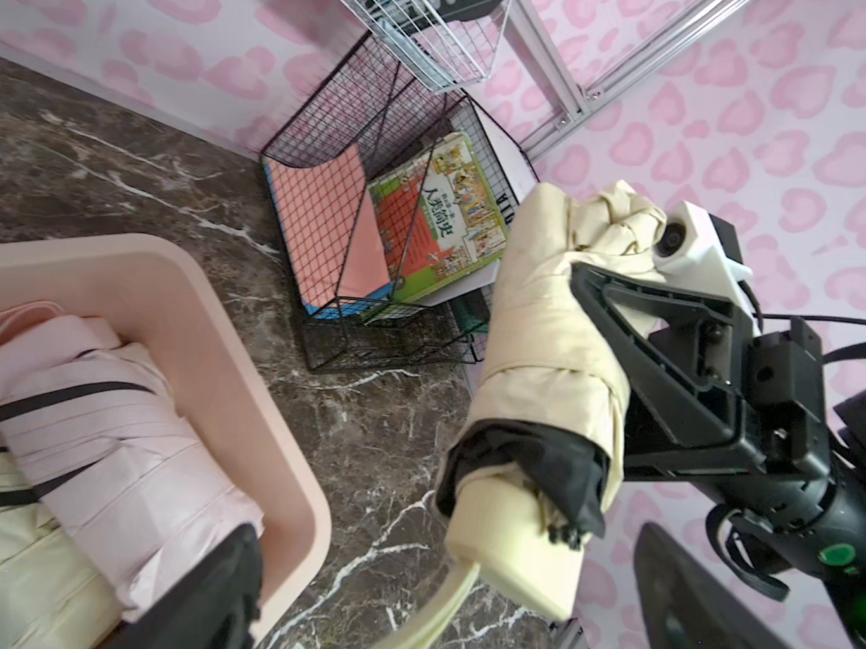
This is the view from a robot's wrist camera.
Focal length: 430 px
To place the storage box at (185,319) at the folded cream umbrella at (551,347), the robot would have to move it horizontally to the right in the image.
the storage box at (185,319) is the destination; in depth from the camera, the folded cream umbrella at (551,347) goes farther
